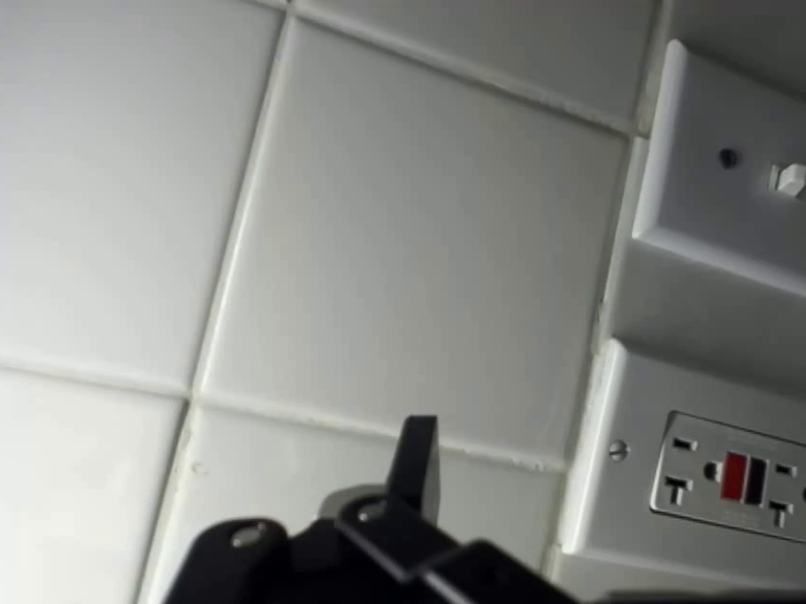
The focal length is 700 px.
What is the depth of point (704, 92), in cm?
23.4
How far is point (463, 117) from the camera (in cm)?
21.3
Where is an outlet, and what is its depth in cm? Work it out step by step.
Pixel: (734, 474)
Edges: (729, 526), (749, 430)
Size in pixels = √((749 - 729)² + (526 - 430)²) = 98 px
Real size ≈ 3.3 cm
Distance from the camera = focal length · real size / size in pixels = 700 · 3.3 / 98 = 23.6 cm
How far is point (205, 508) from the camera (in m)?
0.189
